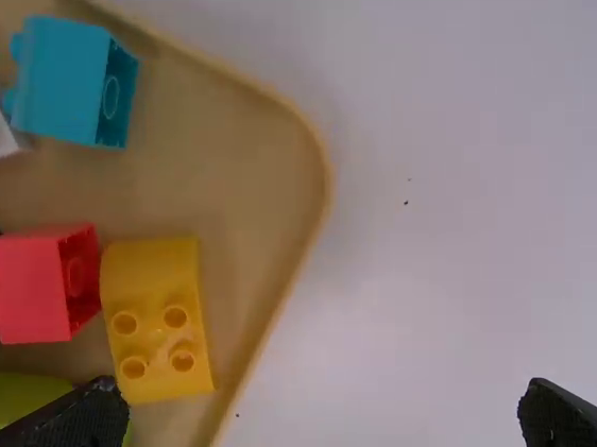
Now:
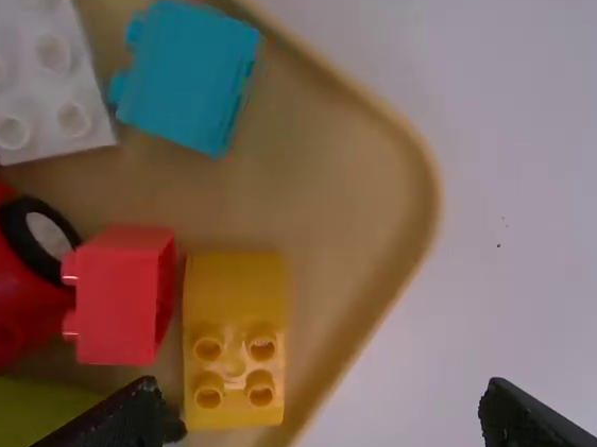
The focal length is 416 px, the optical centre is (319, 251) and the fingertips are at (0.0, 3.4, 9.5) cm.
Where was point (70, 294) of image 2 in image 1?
out of view
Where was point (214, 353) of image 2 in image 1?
[131, 327]
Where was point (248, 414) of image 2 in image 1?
[176, 381]
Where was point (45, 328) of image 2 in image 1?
out of view
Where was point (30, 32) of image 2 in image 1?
out of view
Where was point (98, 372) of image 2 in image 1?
[42, 357]
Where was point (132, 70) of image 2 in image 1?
[19, 82]
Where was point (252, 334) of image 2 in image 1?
[166, 307]
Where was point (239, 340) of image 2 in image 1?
[155, 314]
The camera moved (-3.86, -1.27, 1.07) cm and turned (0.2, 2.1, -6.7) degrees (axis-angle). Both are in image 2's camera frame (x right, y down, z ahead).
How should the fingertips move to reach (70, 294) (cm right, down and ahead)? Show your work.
In image 1: out of view, so can't triangulate
Depth ≈ 11.4 cm
Right of the camera = (x − centre x) × depth / focal length = (70 − 319) × 11.4 / 416 = -6.8 cm
Down from the camera = (y − centre y) × depth / focal length = (294 − 251) × 11.4 / 416 = 1.2 cm
From the fingertips = (right, down, depth) − fingertips = (-6.8, 1.2, 11.4) − (0.0, 3.4, 9.5) = (-6.8, -2.2, 1.9) cm
Would the fingertips close on that exact spot? no
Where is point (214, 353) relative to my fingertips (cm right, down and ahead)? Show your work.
In image 1: (131, 327)
Lens distortion: small
Corrected for the turn = (131, 327) rotated by (-0.2, -2.1, 6.7) degrees = (104, 306)
Disparity in x = 104 − 214 = -110 px
Pixels from centre = 104 − 319 = -215 px
Depth = (focal length × move right − pixels from centre × move ahead) / disparity = (416 × (-3.86) − (-215) × 1.07) / (-110) = (-1605.76 − (-230.05)) / (-110) = -1375.71 / (-110) = 12.5 cm
Right of the camera = (x − centre x) × depth / focal length = (214 − 319) × 12.5 / 416 = -3.2 cm
Down from the camera = (y − centre y) × depth / focal length = (353 − 251) × 12.5 / 416 = 3.1 cm
From the fingertips = (right, down, depth) − fingertips = (-3.2, 3.1, 12.5) − (0.0, 3.4, 9.5) = (-3.2, -0.3, 3.0) cm
Would the fingertips close on that exact spot? no
